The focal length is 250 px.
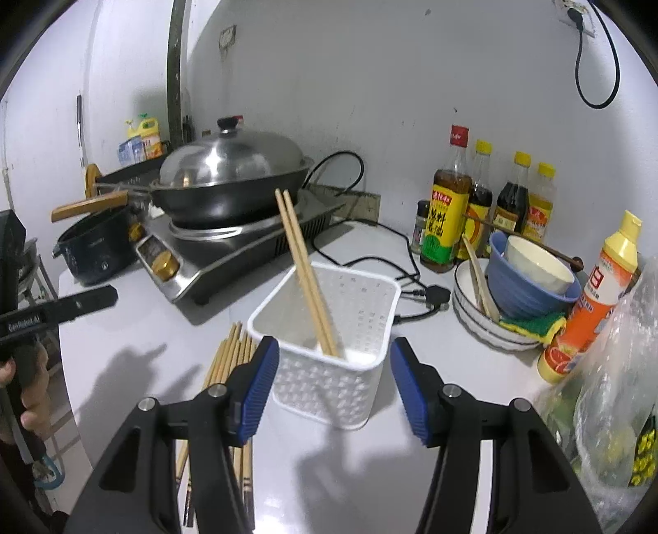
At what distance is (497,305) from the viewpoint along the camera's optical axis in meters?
0.302

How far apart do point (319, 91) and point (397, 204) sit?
13.93 inches

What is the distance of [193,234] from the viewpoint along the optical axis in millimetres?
367

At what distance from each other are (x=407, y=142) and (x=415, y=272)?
281mm

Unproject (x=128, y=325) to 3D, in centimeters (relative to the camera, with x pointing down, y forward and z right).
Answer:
(8.3, 30.6, -33.6)

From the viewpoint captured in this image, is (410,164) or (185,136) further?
(185,136)

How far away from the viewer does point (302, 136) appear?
0.605 m

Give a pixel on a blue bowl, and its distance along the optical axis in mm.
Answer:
[522,288], 239 mm

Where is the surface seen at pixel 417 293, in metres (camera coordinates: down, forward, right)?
(0.026, 0.356, 0.124)

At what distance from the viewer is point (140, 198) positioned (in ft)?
1.112

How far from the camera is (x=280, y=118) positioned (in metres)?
0.613

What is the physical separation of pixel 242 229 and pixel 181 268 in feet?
0.378

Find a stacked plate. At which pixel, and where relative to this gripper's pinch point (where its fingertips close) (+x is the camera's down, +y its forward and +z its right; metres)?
(469, 312), offset (0.013, 0.165, 0.178)

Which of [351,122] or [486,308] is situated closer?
[486,308]

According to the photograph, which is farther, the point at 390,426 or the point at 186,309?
the point at 186,309

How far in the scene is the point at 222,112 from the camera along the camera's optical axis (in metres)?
0.718

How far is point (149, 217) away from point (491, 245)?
2.470ft

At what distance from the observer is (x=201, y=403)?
6.7 centimetres

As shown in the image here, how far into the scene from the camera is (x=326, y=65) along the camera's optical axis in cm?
46.1
